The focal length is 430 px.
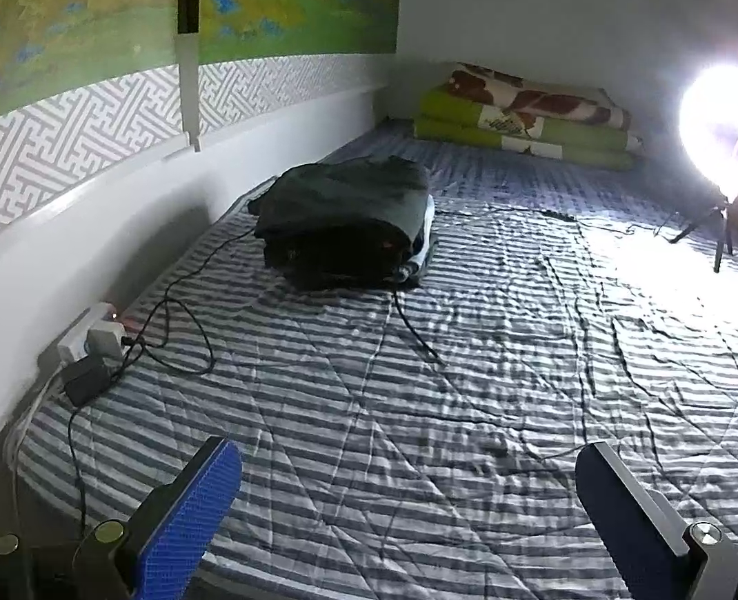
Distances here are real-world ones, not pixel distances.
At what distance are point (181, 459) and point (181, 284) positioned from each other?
1.202 feet

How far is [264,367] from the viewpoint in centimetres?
52.4

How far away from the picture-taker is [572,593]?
10.54 inches

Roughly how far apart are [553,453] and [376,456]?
0.605 feet

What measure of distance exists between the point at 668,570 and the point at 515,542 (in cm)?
32.3

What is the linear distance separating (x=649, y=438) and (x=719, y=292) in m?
0.484

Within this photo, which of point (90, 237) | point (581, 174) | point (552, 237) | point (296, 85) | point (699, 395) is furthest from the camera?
point (581, 174)

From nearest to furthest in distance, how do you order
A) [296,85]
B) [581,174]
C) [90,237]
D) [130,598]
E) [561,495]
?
[130,598] → [561,495] → [90,237] → [296,85] → [581,174]

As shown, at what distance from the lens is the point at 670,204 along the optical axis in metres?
1.051

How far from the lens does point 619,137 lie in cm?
130.0

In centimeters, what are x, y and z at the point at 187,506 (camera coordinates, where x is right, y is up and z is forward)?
(-4.2, -4.5, 8.2)

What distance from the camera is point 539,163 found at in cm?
135.7

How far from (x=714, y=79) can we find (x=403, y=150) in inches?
40.08

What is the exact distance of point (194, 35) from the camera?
0.591 meters

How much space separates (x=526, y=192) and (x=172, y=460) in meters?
1.039

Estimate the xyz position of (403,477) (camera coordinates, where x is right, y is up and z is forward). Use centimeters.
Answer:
(3.1, -17.1, 38.9)

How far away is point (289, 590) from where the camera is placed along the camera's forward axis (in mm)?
290

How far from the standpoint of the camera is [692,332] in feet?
1.800

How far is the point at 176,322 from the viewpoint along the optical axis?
60.6 cm

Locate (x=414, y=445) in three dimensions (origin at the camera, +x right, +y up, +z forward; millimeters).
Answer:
(45, -149, 420)

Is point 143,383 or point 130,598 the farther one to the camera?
point 143,383

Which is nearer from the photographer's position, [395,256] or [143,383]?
[143,383]

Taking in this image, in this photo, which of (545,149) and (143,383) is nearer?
(143,383)
